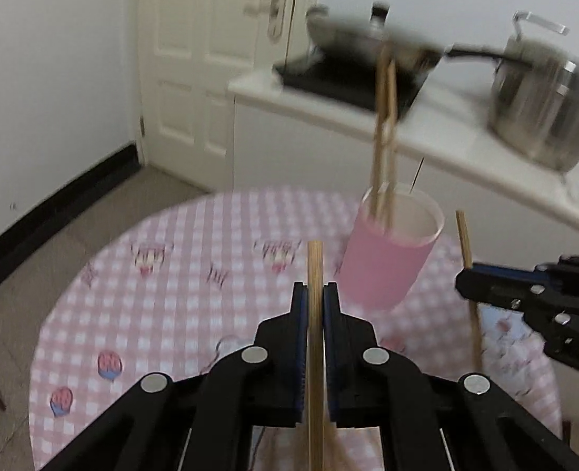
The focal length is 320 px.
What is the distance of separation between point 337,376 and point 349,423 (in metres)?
0.013

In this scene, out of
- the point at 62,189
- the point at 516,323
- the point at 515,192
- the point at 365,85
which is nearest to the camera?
the point at 516,323

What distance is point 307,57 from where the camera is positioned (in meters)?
0.677

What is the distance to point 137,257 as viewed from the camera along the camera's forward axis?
14.02 inches

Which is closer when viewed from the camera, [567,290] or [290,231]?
[567,290]

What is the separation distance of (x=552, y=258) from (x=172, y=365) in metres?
0.638

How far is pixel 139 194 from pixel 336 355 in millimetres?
1658

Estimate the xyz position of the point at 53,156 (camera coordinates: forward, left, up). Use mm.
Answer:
(1218, 1132, 346)

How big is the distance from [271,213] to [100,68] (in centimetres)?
141.1

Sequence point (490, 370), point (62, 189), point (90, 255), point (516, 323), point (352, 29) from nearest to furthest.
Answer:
1. point (490, 370)
2. point (516, 323)
3. point (352, 29)
4. point (90, 255)
5. point (62, 189)

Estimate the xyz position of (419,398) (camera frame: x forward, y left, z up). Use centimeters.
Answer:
(6.3, -2.8, -3.7)

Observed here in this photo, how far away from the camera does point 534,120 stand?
1.555 feet

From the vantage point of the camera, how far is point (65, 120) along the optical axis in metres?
1.193

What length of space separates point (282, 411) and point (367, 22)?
2.527 ft

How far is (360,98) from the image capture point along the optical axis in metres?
0.538

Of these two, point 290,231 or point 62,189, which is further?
point 62,189

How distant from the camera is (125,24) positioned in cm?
117.7

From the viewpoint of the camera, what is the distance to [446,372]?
0.282m

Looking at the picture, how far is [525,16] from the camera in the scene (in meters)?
0.437

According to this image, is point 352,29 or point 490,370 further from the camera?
point 352,29

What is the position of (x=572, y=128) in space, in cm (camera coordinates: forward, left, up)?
(42.3, -54.3, 19.6)

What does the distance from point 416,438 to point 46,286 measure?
1.460 meters

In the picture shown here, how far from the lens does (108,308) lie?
0.301 m
